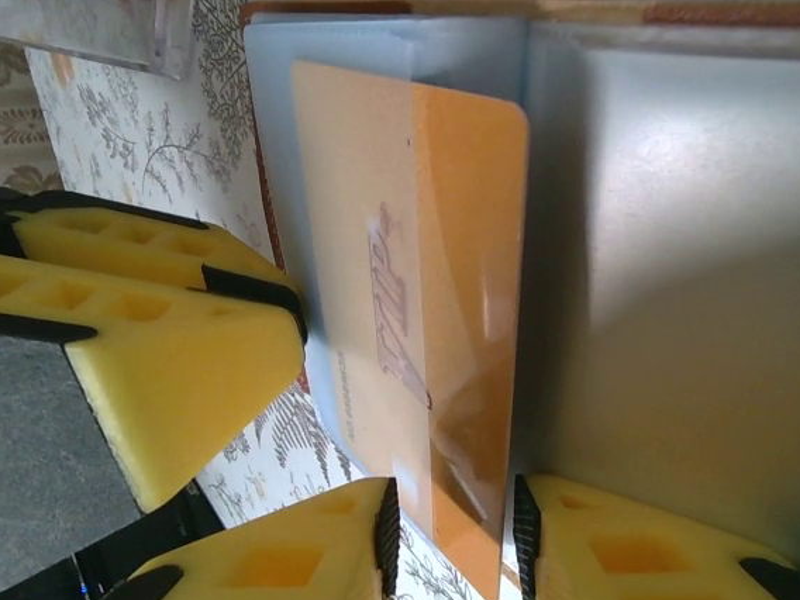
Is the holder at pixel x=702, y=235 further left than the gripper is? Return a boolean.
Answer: False
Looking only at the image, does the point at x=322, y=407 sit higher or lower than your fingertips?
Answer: Higher
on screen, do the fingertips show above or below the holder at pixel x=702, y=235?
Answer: Below
